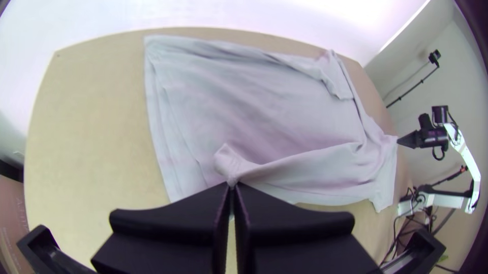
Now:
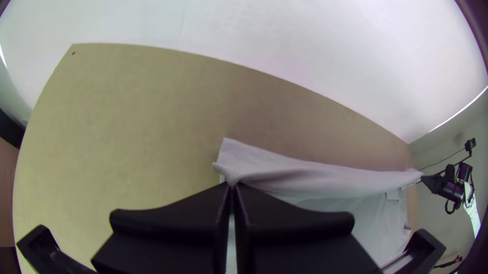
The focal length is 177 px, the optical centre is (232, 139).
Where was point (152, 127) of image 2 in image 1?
[117, 67]
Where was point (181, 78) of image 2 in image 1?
[129, 42]
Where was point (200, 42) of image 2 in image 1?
[137, 21]
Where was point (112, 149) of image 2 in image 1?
[95, 85]
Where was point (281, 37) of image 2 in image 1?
out of view
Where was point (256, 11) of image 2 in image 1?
out of view
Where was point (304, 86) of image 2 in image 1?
[218, 27]
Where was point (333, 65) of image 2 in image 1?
[233, 5]
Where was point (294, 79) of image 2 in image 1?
[209, 24]
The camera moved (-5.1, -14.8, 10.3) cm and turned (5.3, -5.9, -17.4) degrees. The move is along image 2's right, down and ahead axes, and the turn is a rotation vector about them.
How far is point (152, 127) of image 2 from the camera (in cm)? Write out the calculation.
In image 1: (117, 67)
Lens distortion: too large to triangulate
Depth ~ 18.3 cm
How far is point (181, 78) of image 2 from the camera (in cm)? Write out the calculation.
In image 1: (129, 42)
Lens distortion: too large to triangulate
Depth ~ 21.9 cm
